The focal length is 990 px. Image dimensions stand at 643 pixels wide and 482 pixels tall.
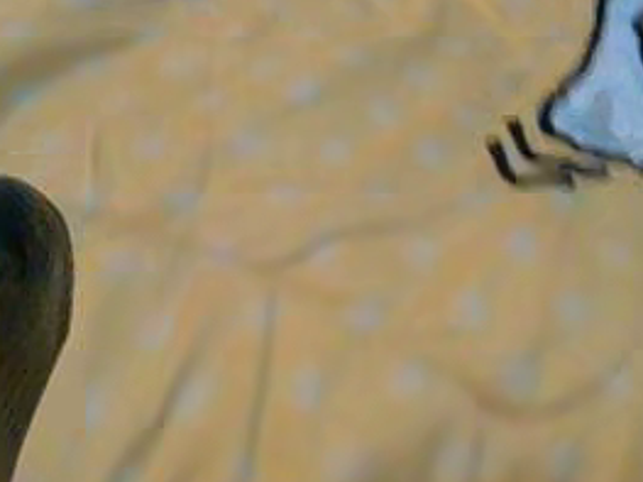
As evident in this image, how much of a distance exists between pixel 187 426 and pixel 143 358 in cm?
2.2

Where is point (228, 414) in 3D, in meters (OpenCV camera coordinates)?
(-0.024, 0.045, 0.263)

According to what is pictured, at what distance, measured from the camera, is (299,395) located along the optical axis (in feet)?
0.881

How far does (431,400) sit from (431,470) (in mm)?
19

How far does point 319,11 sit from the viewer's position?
38.2cm

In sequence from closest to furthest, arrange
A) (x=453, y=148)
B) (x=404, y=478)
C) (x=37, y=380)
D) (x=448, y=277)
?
(x=37, y=380)
(x=404, y=478)
(x=448, y=277)
(x=453, y=148)

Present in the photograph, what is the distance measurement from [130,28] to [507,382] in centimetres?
18.2

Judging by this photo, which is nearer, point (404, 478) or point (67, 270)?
point (67, 270)

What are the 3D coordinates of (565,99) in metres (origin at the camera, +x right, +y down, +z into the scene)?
(0.092, -0.053, 0.368)

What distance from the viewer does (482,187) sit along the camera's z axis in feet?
1.070

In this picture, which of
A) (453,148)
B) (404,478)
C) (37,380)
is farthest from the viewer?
(453,148)

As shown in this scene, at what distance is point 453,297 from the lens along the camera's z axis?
0.292m

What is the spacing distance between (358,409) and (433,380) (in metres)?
0.023

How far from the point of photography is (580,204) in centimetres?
32.6

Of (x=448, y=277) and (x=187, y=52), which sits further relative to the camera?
(x=187, y=52)

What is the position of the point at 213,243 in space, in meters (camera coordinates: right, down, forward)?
(-0.031, 0.000, 0.293)

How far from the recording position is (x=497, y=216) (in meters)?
0.317

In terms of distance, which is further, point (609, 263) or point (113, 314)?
point (609, 263)

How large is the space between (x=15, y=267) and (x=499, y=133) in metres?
0.278

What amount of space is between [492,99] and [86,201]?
0.153 metres

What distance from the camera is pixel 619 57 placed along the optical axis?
393mm

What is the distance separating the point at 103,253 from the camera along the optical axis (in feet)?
0.934

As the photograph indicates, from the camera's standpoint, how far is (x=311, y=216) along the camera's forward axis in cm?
30.5
